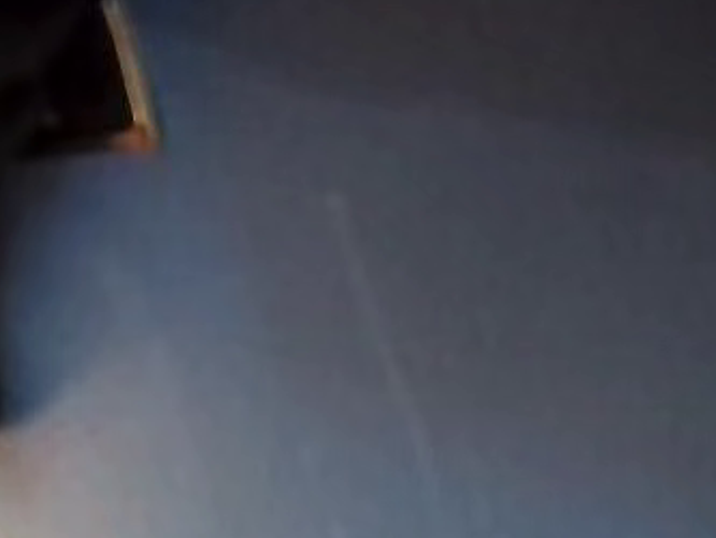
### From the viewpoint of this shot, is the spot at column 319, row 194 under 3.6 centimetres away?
no

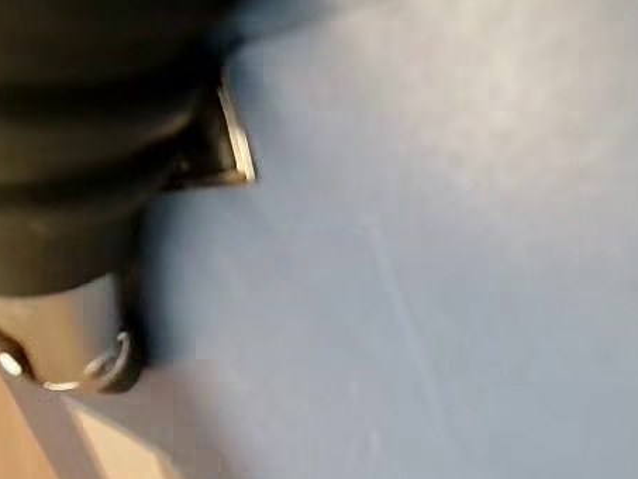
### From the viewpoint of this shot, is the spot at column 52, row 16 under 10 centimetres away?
yes

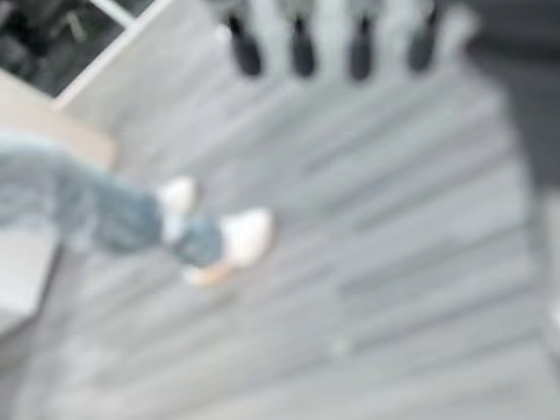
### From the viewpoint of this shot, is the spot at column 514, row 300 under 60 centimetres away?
yes

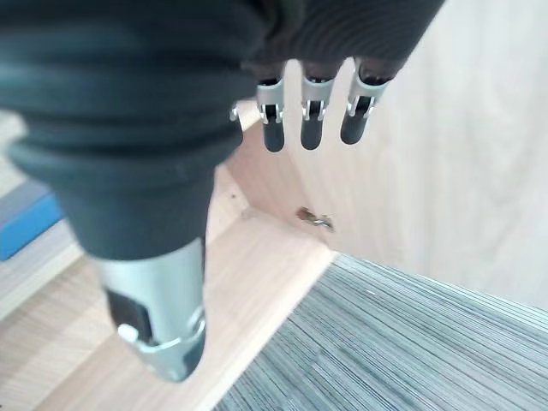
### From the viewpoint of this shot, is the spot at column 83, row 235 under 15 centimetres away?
yes

